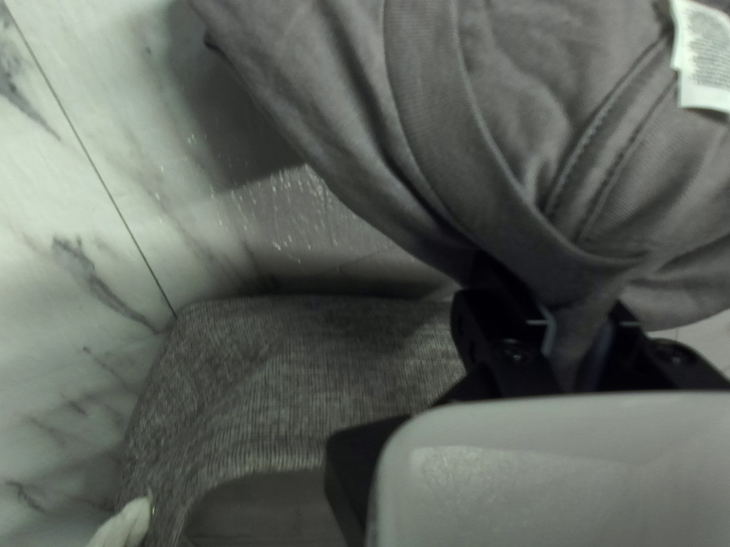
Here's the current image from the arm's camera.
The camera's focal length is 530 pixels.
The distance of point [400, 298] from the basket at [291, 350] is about 10 cm.
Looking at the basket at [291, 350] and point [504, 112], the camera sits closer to point [504, 112].
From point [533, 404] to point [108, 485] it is 31 cm.
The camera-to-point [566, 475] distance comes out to 7 cm.
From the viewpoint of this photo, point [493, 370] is 11 cm away.
